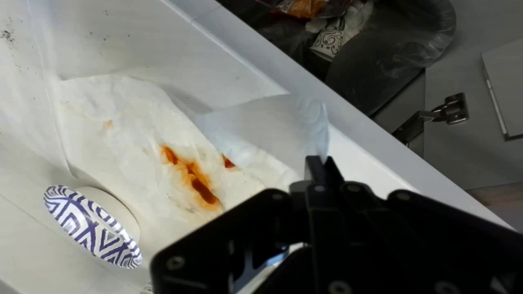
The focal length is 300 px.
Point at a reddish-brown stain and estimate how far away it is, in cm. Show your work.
Pixel: (195, 179)
Opposite edges: (166, 146), (217, 207)
Apparent size = √((217 − 166)² + (207 − 146)²) = 80 px
Physical size ≈ 8.0 cm
Distance = focal length × physical size / apparent size = 300 × 8.0 / 80 = 30.0 cm
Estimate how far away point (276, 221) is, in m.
0.118
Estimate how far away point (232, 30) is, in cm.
20.4
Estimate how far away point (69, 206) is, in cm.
41.8
